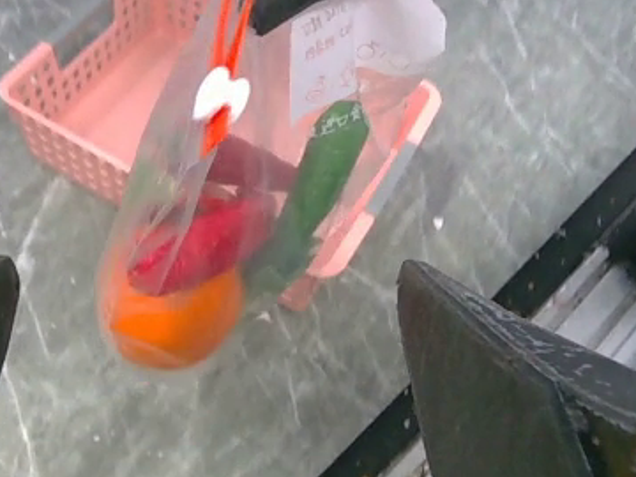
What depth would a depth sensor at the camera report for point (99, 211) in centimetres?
54.7 cm, roughly.
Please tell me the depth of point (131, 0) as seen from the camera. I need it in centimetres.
Roughly 59.1 cm.
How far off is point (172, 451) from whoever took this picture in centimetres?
It's 46.8 cm away.
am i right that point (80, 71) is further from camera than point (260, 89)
Yep
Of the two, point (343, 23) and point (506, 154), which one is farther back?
Point (506, 154) is further.
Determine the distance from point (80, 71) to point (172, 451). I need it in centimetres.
About 32.4 cm apart.
